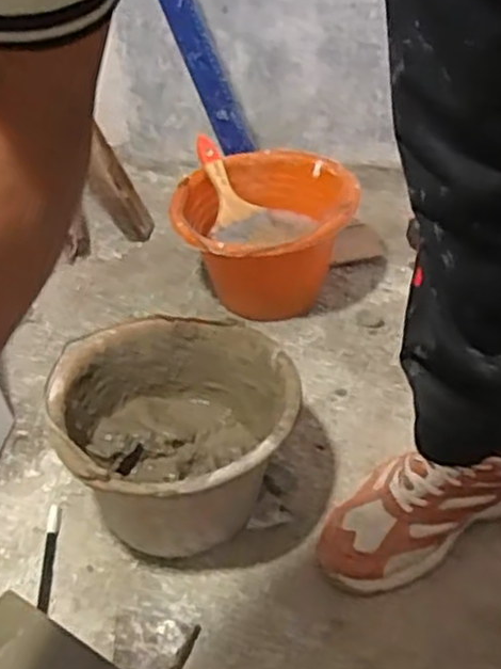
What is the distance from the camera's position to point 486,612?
0.799 metres

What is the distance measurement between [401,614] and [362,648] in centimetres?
5.6

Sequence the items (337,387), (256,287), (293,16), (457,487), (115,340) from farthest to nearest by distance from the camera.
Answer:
(293,16)
(256,287)
(337,387)
(115,340)
(457,487)

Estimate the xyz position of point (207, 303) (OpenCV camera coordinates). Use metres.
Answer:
(-0.064, -0.047, 1.159)

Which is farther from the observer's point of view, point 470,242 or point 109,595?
point 109,595

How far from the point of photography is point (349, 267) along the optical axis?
1220 millimetres

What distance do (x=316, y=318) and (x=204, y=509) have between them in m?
0.402

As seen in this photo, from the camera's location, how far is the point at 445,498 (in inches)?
30.87

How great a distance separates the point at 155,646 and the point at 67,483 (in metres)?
0.239

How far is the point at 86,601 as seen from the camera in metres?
0.797

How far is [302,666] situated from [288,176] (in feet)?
2.237

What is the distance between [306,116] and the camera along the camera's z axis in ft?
4.648

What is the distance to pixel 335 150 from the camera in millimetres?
1479

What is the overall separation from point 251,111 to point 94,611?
0.934 m

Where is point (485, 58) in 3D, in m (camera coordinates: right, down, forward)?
(0.166, -0.195, 0.534)

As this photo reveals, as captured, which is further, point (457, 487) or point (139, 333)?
point (139, 333)

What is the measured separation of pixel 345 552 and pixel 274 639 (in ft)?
0.344

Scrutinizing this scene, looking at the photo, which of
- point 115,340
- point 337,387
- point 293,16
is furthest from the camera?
point 293,16

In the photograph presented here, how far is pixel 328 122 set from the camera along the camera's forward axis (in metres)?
1.417

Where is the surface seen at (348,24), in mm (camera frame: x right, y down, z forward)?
(171, -545, 1326)

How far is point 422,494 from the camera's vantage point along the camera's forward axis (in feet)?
2.573

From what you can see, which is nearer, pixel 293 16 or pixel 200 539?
pixel 200 539

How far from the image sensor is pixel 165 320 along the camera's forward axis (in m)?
0.888
